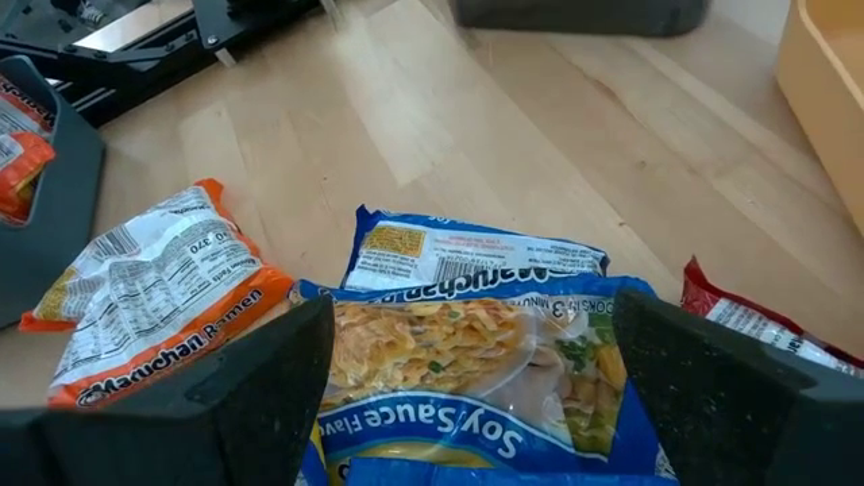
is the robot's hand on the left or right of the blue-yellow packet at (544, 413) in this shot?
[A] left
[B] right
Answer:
[A]
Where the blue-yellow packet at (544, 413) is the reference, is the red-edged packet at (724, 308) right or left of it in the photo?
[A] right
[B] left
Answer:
[A]
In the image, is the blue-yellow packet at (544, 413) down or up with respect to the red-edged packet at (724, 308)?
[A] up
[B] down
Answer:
[B]
